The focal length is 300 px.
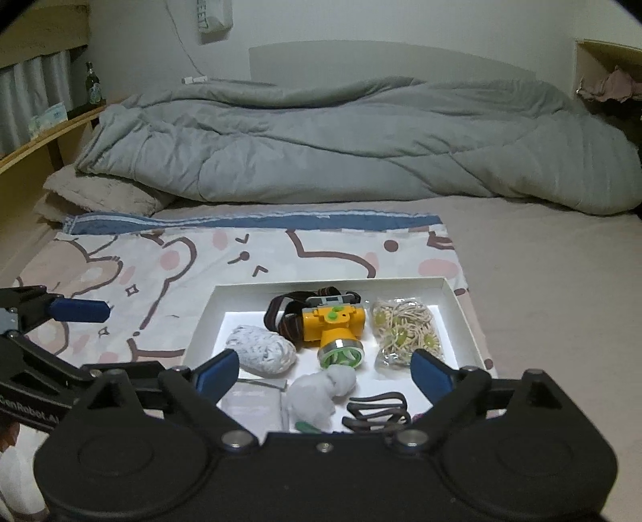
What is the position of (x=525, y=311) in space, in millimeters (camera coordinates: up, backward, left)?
(-51, -386, -304)

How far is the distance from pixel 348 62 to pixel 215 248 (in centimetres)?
89.6

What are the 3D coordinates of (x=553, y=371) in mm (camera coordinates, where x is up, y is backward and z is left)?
(-124, -299, -302)

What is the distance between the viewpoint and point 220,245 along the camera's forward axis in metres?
0.506

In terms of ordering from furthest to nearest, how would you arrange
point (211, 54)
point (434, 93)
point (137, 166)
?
point (211, 54)
point (434, 93)
point (137, 166)

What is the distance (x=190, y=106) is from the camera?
28.90 inches

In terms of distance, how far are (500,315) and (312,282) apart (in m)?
0.281

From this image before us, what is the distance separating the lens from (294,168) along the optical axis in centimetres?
65.2

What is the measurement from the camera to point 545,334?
13.69 inches

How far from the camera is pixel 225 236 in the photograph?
0.516m

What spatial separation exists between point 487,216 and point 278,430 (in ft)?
1.997

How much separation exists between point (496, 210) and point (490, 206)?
19mm

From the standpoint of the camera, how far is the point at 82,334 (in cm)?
37.5

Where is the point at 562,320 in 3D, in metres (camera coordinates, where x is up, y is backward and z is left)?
(-0.066, -0.359, -0.369)

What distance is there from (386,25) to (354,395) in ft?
3.889

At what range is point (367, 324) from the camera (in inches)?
15.11

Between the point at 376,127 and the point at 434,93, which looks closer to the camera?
the point at 376,127

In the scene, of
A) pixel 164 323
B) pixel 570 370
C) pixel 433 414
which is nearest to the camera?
pixel 433 414

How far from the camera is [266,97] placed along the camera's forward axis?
80.1 centimetres

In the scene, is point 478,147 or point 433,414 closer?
point 433,414

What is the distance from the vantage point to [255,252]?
0.491 metres

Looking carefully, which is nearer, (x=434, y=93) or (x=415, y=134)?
(x=415, y=134)

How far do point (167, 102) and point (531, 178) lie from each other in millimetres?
1100
